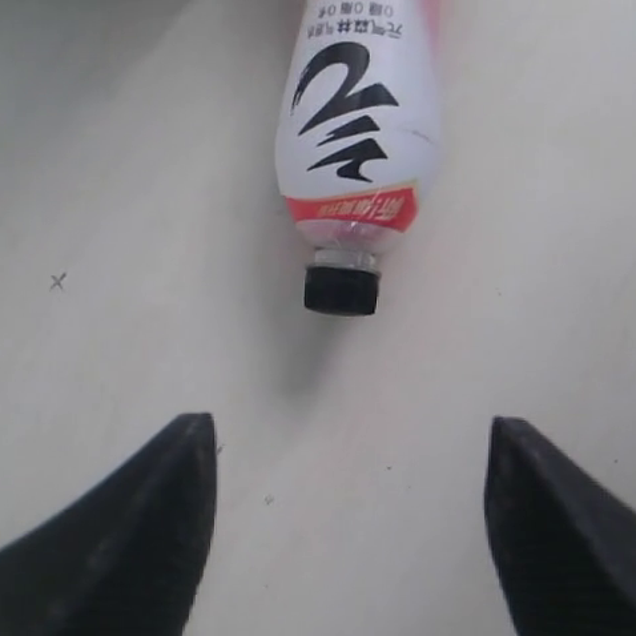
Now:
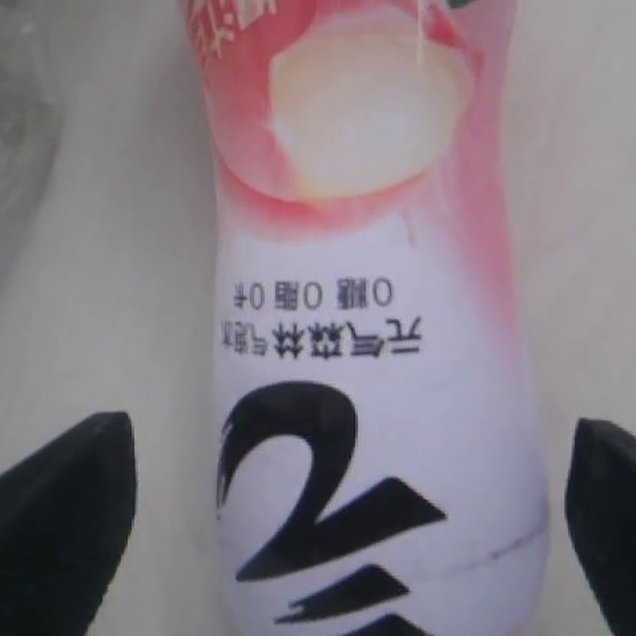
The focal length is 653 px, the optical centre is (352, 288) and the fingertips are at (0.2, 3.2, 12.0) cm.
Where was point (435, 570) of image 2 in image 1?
[391, 125]
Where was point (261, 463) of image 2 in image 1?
[322, 77]
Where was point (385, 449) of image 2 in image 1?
[380, 71]
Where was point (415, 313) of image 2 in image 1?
[400, 23]
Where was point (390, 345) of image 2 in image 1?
[388, 32]
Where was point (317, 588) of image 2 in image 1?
[340, 125]
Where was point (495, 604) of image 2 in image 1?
[413, 154]
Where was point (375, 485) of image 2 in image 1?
[372, 85]
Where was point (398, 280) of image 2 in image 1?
[395, 8]
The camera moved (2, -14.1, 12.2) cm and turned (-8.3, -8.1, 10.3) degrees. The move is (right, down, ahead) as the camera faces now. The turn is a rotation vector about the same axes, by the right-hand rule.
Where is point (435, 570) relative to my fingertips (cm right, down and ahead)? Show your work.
In image 1: (391, 125)
Lens distortion: small
Without the rotation = (391, 125) rotated by (8.3, 8.1, -10.3) degrees = (448, 3)
Parallax in y = 3 - 570 = -567 px
Pixels from centre = 3 - 288 = -285 px
Depth = (focal length · move down - pixels from centre · move ahead) / parallax = (653 · (-14.1) - (-285) · 12.2) / (-567) = (-9207.3 - (-3477)) / (-567) = -5730.3 / (-567) = 10.1 cm
Right of the camera = (x - centre x) · depth / focal length = (435 - 352) · 10.1 / 653 = 1.3 cm
Down from the camera = (y - centre y) · depth / focal length = (570 - 288) · 10.1 / 653 = 4.4 cm
Offset = (right, down, depth) - fingertips = (1.3, 4.4, 10.1) - (0.2, 3.2, 12.0) = (1.1, 1.2, -1.9) cm
Between the fingers? yes
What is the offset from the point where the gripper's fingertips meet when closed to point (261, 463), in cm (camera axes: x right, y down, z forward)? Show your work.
In image 1: (322, 77)
Lens distortion: small
Without the rotation = (322, 77) rotated by (8.3, 8.1, -10.3) degrees = (367, -32)
Parallax in y = -32 - 463 = -495 px
Pixels from centre = -32 - 288 = -320 px
Depth = (focal length · move down - pixels from centre · move ahead) / parallax = (653 · (-14.1) - (-320) · 12.2) / (-495) = (-9207.3 - (-3904)) / (-495) = -5303.3 / (-495) = 10.7 cm
Right of the camera = (x - centre x) · depth / focal length = (261 - 352) · 10.7 / 653 = -1.5 cm
Down from the camera = (y - centre y) · depth / focal length = (463 - 288) · 10.7 / 653 = 2.9 cm
Offset = (right, down, depth) - fingertips = (-1.5, 2.9, 10.7) - (0.2, 3.2, 12.0) = (-1.7, -0.3, -1.3) cm
Between the fingers? yes
